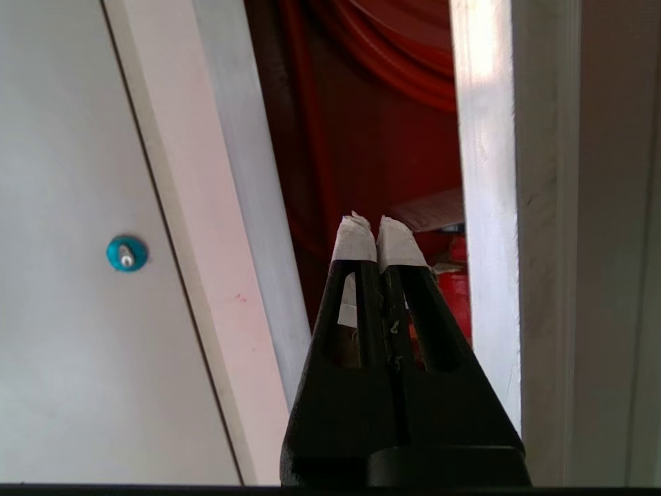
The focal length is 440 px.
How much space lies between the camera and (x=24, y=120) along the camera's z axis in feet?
1.72

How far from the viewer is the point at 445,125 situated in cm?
53.3

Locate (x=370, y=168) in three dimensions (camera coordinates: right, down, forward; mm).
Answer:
(48, -96, 543)

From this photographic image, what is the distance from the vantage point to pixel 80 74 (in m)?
0.52

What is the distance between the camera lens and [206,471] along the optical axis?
2.233 ft

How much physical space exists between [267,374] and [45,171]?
1.243 feet

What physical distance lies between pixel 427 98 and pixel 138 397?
553 millimetres

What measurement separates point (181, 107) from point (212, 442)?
18.82 inches

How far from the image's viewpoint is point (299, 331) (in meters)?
0.40

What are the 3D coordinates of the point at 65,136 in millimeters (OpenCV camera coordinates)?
(-316, -132, 535)

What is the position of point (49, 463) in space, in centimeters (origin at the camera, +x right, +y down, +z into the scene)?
(-40.2, 30.8, 63.8)

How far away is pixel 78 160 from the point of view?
543mm

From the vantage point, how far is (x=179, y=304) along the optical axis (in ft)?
2.00

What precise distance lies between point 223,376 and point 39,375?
0.24 meters

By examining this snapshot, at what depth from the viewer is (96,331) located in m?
0.60

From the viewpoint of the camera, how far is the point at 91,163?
0.55 m

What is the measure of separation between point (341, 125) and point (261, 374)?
0.35m

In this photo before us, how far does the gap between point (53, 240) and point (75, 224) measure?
1.34 inches
